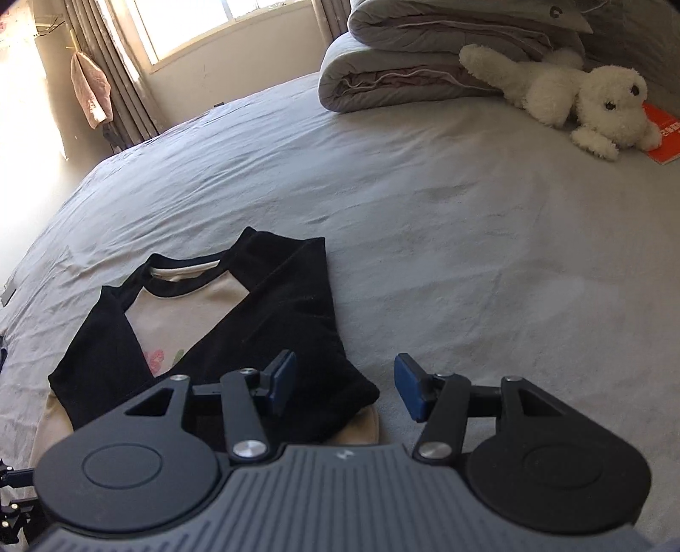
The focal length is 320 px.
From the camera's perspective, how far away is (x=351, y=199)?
0.330 meters

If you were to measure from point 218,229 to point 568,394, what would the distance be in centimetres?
38.8

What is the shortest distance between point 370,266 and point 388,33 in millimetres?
471

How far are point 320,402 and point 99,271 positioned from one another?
0.462m

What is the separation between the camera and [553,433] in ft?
0.175

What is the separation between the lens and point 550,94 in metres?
0.312

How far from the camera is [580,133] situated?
11.33 inches

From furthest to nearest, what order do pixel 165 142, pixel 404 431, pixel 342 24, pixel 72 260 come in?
pixel 342 24, pixel 165 142, pixel 72 260, pixel 404 431

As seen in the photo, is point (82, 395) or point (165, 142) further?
point (165, 142)

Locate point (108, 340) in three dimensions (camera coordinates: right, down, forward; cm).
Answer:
(-24.9, 6.2, 26.4)

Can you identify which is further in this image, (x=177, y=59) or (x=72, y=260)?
(x=177, y=59)

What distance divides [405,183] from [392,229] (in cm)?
7.7

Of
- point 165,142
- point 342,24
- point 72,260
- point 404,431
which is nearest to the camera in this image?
point 404,431

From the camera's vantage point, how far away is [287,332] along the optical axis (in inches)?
8.43

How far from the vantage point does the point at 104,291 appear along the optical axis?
326mm

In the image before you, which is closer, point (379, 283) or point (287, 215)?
point (379, 283)

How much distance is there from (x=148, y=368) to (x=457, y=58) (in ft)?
2.187

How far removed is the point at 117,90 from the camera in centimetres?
161.7

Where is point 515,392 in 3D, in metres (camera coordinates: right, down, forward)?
(0.049, 0.031, 0.076)

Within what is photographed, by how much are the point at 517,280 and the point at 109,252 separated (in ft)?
1.911

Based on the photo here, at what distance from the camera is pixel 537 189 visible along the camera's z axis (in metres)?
0.266

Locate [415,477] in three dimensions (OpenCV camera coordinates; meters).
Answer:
(0.013, 0.036, 0.049)

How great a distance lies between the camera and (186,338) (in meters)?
0.248
